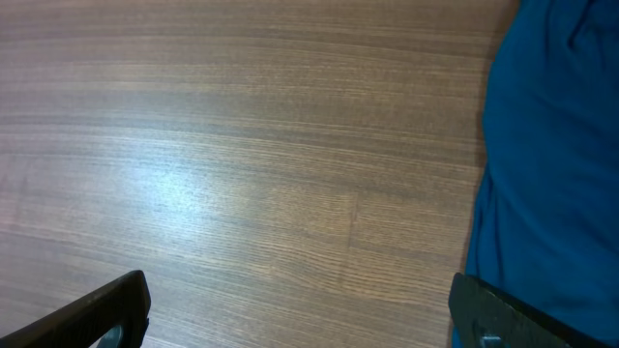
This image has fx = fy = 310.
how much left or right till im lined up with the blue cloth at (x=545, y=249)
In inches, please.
7.8 inches right
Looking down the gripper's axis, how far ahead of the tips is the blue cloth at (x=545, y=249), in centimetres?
13.9 centimetres
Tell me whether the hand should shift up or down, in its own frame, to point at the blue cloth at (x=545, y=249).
down
